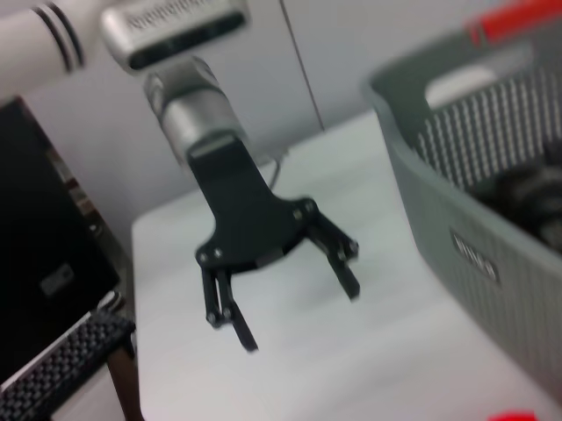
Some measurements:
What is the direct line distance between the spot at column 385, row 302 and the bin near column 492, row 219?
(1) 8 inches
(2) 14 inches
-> 1
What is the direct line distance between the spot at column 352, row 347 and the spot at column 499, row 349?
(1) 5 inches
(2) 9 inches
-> 1
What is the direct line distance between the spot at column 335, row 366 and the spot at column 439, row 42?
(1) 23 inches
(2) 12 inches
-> 2
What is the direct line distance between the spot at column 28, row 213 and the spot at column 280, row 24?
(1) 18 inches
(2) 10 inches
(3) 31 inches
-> 1
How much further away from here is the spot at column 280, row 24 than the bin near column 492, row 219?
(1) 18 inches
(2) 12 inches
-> 1
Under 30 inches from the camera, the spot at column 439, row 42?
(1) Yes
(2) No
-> 1
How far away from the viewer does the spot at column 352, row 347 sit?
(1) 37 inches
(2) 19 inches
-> 2
